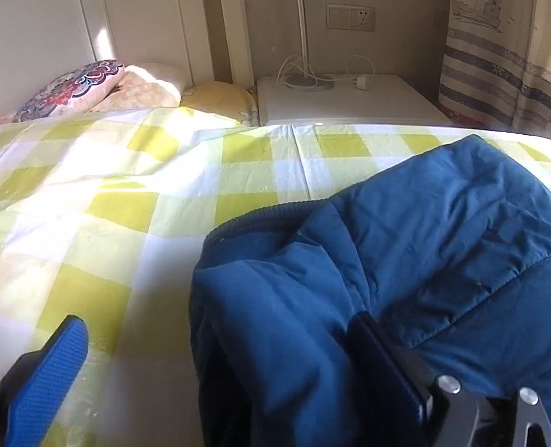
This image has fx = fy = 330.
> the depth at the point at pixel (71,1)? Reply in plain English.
That's 0.731 m.
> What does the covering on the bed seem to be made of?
It seems to be made of a thin woven fabric, perhaps cotton.
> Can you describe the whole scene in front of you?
I'm looking across a bed with a yellow and white checked cover, and a bunched-up dark blue garment lies on it close to my gripper. Pillows rest at the far left, and beyond the bed is a pale surface with a white cable on it. There is a wall plate with sockets above that surface and a striped curtain on the right.
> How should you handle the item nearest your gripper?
I should pinch a fold of it firmly and lift slowly so it doesn't snag or drag the bedding along.
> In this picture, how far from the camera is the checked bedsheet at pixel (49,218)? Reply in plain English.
About 0.225 m from the camera.
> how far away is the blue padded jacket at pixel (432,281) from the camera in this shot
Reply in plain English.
Maybe 0.164 m.
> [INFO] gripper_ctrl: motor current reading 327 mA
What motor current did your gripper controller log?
The log shows a motor current of 327 mA.
